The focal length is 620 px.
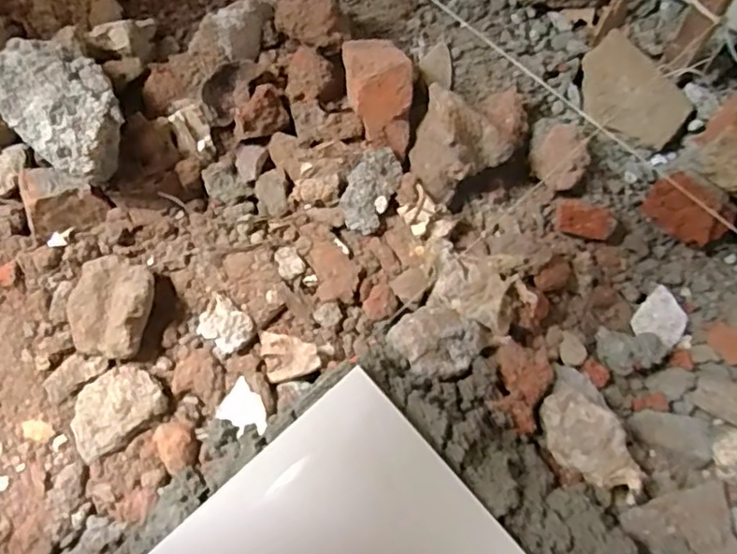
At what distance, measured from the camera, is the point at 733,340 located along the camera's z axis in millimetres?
451

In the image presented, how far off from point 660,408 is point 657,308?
7.3 cm

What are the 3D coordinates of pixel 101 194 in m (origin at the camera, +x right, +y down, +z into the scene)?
(-0.195, -0.060, 0.452)

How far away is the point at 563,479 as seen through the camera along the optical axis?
1.383ft

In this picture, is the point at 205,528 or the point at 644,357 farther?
the point at 644,357

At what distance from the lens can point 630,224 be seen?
477 millimetres

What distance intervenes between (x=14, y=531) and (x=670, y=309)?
47.9 cm

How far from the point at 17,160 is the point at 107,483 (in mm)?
240

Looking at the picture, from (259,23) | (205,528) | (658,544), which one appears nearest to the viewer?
(205,528)

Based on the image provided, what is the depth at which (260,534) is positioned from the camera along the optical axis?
0.365 meters

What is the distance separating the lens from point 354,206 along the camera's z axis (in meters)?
0.445

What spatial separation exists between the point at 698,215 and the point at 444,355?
20.9cm

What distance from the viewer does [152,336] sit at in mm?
446

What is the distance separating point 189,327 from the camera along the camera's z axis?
0.442m

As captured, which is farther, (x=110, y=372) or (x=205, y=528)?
(x=110, y=372)

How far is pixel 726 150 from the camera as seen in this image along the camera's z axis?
42.9 centimetres

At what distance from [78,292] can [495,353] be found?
11.66 inches

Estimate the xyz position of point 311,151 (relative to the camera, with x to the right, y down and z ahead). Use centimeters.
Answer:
(-4.2, -9.2, 45.4)

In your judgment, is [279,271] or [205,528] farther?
[279,271]

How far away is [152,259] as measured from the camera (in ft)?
1.495

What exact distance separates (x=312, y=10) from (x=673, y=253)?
329 millimetres

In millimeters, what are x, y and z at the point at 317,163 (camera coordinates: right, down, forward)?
(-37, -83, 450)

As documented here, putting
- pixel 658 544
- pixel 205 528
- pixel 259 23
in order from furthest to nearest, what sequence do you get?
pixel 259 23, pixel 658 544, pixel 205 528
